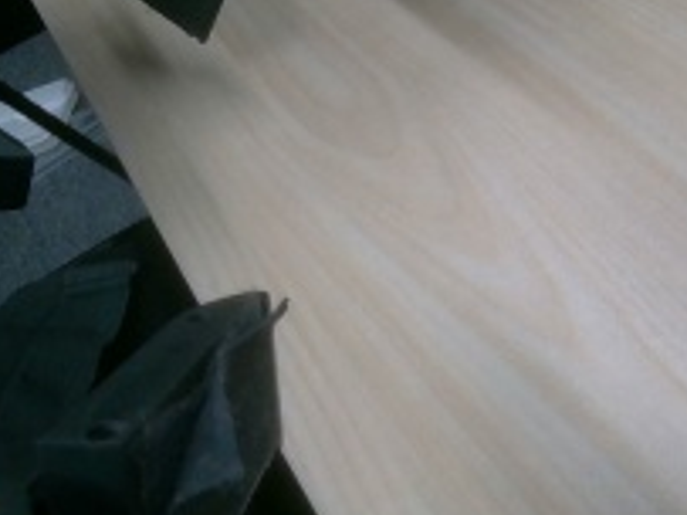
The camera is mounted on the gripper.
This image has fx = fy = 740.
What's the distance from my viewpoint to the table located at 580,164, in centimeters?
=> ~17.3 centimetres
how far is the table located at 580,164 from point 472,459 in real life
Report lengths in centimeters.
=> ~7.7 centimetres
If you measured from the camera, would point 214,428 or point 607,492 be closer?
=> point 214,428
Measure point 245,79 to point 607,492, straight line. Report lengths in centimeters.
=> ~16.8 centimetres
Which is nearest the camera out of point 472,459 and point 245,79?
=> point 472,459
Is point 577,113 more in the foreground than point 387,99?
=> yes
Check: point 143,198 nearer than 14 centimetres to camera?
=> no
